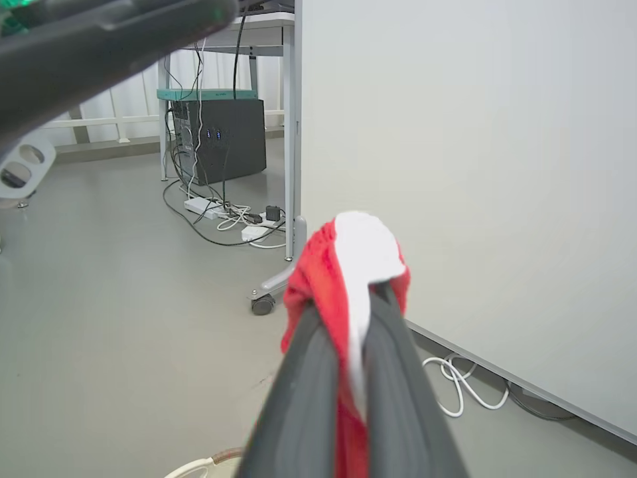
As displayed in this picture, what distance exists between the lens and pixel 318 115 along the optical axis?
79.6 cm

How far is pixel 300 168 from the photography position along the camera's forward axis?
2.961ft

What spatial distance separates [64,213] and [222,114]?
35.66 inches

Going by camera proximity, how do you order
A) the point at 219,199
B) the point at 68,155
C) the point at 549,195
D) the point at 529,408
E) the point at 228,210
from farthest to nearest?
the point at 68,155 → the point at 219,199 → the point at 228,210 → the point at 529,408 → the point at 549,195

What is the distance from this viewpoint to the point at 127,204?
1676mm

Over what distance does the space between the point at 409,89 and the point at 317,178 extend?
33.7cm

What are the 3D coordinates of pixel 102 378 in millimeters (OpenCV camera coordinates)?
(-473, 307, 751)

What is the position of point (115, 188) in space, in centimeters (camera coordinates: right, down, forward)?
(-111.1, -28.0, 189.1)

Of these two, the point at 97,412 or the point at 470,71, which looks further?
the point at 97,412

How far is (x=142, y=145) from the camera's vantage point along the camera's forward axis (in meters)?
2.573

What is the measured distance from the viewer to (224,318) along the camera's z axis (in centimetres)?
92.8

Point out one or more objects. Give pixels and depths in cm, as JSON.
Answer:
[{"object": "dark computer tower", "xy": [217, 139], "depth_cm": 191.5}]

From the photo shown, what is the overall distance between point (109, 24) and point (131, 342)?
3.030 ft

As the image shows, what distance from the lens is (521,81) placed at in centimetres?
47.6

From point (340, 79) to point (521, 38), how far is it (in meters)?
0.376

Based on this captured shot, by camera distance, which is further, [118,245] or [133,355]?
[118,245]

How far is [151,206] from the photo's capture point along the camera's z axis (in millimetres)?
1665

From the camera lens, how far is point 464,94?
1.788 ft
